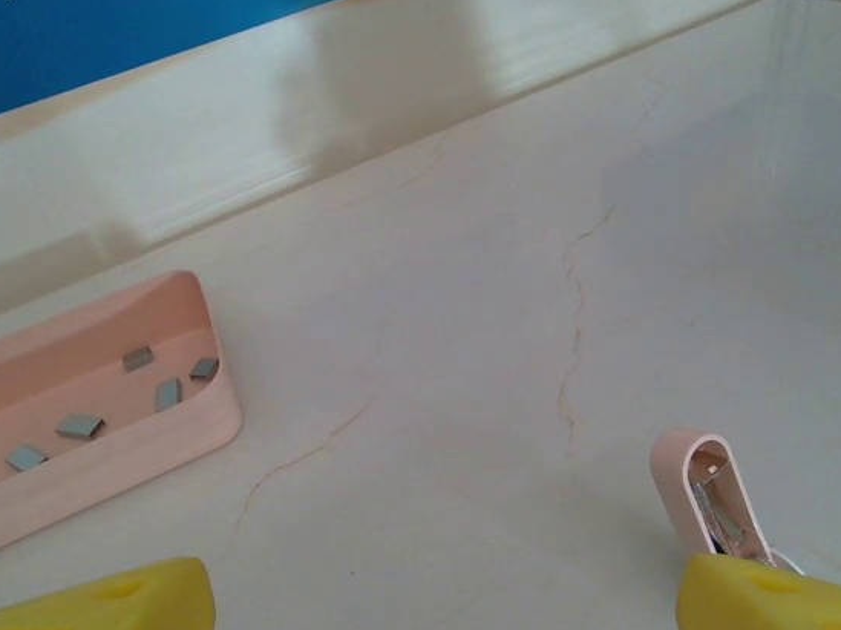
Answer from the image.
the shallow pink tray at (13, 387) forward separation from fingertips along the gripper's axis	26.1 cm
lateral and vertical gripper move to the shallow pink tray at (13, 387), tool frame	26.9 cm left; 10.5 cm down
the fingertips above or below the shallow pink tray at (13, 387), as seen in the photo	below
